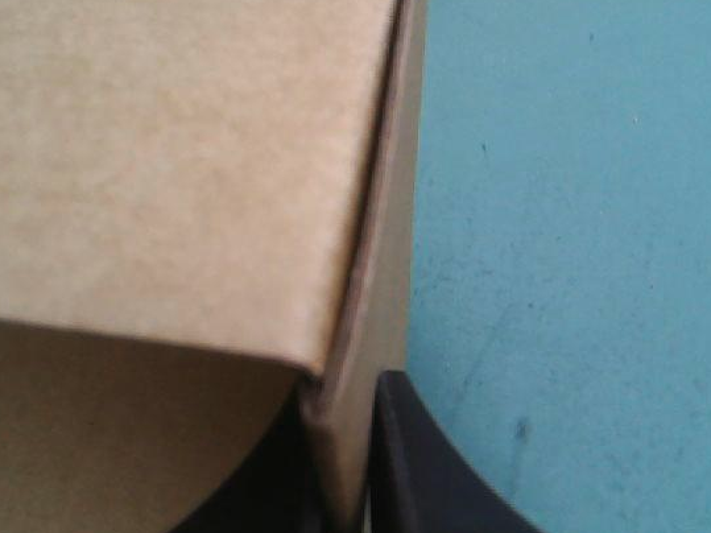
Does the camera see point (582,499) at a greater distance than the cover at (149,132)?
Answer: yes
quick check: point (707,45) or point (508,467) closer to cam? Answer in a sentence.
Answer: The nearer one is point (508,467).
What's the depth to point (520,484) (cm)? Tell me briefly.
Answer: 29.7 centimetres.
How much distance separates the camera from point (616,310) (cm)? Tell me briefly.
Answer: 31.4 centimetres from the camera.
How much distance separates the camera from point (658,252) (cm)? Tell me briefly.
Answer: Roughly 32.0 centimetres from the viewpoint.
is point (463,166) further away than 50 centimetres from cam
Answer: no
